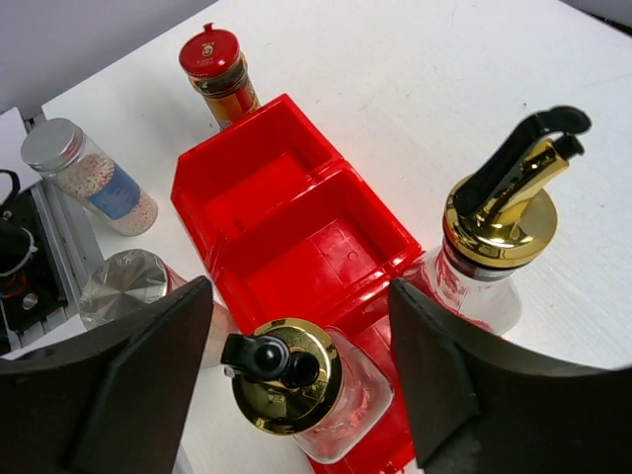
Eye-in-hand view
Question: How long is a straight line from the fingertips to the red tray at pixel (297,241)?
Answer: 0.278m.

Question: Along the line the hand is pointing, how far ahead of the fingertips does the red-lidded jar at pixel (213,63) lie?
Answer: 0.310m.

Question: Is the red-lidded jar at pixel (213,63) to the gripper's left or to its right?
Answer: Left.

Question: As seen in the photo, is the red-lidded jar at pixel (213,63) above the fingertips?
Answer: Yes.

